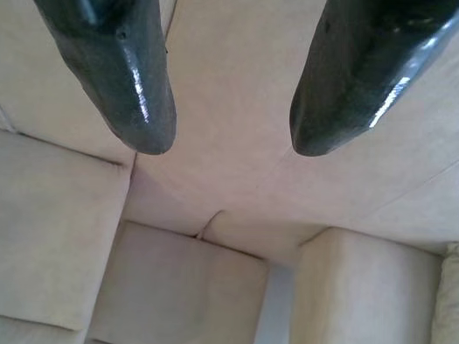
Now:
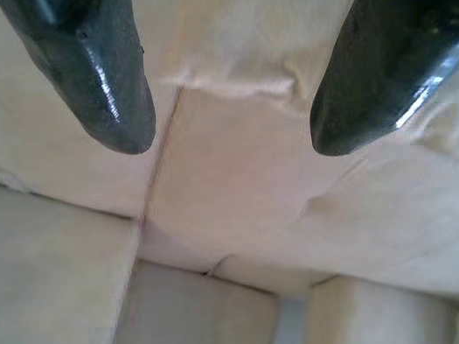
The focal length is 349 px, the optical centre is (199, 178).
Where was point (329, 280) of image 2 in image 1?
[317, 236]
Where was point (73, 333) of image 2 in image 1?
[60, 279]
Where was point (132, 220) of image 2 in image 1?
[122, 165]
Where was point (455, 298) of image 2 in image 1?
[439, 249]
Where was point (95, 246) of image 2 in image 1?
[84, 189]
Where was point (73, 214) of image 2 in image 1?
[62, 157]
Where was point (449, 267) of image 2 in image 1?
[436, 210]
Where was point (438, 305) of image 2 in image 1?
[424, 257]
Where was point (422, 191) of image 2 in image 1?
[416, 105]
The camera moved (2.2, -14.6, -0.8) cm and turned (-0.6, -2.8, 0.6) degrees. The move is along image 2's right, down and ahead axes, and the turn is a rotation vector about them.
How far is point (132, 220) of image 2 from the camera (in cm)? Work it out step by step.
Match in image 1: (122, 165)
Lens distortion: small
With the camera's turn undone = (122, 165) rotated by (0.6, 2.8, -0.6) degrees = (140, 162)
Disparity in y = 162 - 220 = -58 px
Pixels from centre = 162 - 178 = -16 px
Depth = (focal length * move down - pixels from centre * move ahead) / disparity = (349 * (-14.6) - (-16) * (-0.8)) / (-58) = (-5095.4 - 12.8) / (-58) = -5108.2 / (-58) = 88.1 cm
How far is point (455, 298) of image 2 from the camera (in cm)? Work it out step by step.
Match in image 1: (439, 249)
Lens distortion: too large to triangulate
Depth ≈ 92.5 cm
